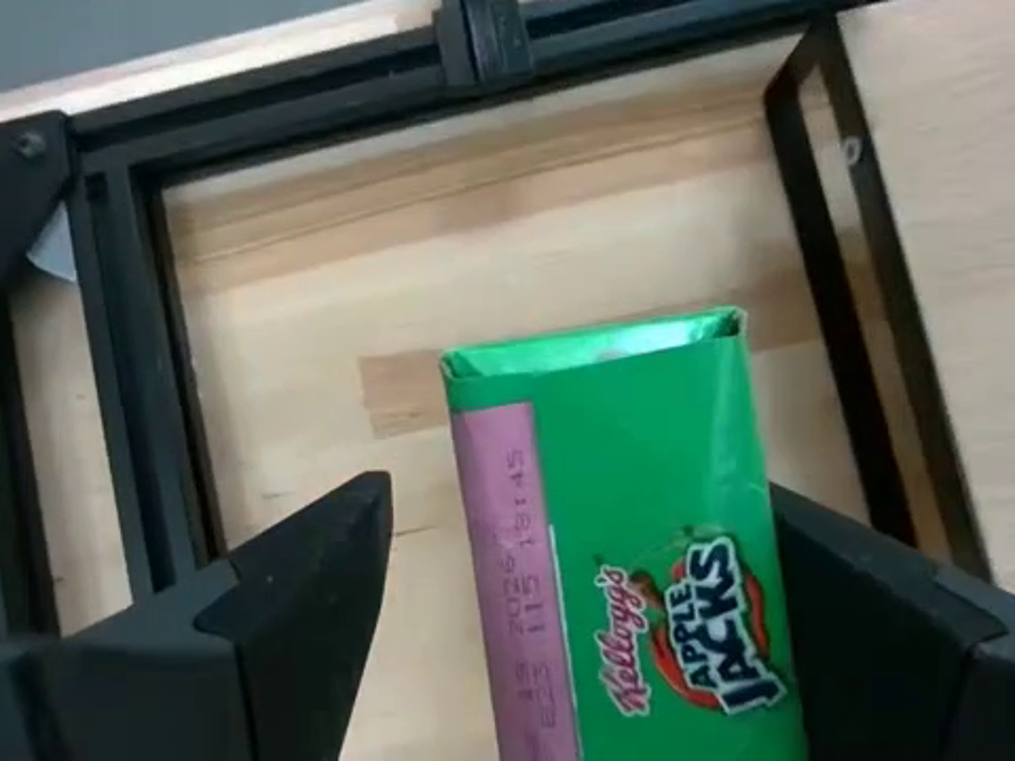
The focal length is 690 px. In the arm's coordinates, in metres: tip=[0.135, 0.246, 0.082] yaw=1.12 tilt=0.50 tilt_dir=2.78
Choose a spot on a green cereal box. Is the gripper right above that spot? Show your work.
Green cereal box: pixel (637, 550)
Spot straight below the gripper: (566, 504)
Gap right in the image ≈ 0.007 m
Gap up in the image ≈ -0.005 m
Image right, in the arm's axes = (cos(yaw), sin(yaw)) = (cos(1.12), sin(1.12)) = (0.436, 0.900)
Image up, in the arm's axes = (-sin(yaw), cos(yaw)) = (-0.900, 0.436)
Move = gap right × image right + gap up × image up = 0.007 × (0.436, 0.900) + (-0.005) × (-0.900, 0.436) = (0.008, 0.004) m
New position = tip + move = (0.135, 0.246) + (0.008, 0.004) = (0.143, 0.250) m
Distance to move = √(0.008² + 0.004²) = 0.009 m
Lined up (within 0.02 m)? 0.009 < 0.02, so yes
